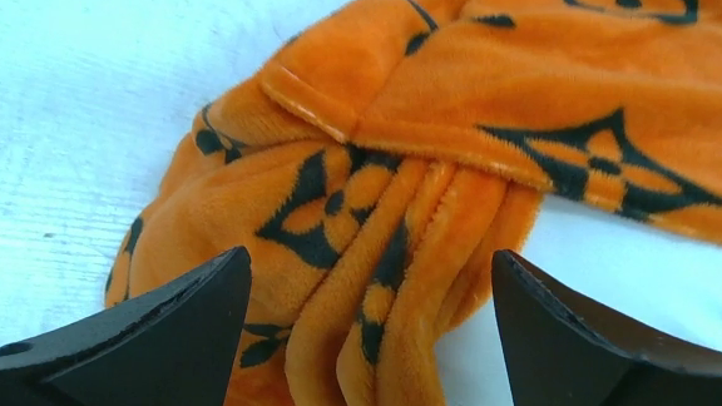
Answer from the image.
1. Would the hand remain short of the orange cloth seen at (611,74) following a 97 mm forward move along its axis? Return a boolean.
false
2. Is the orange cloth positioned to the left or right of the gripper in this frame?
right
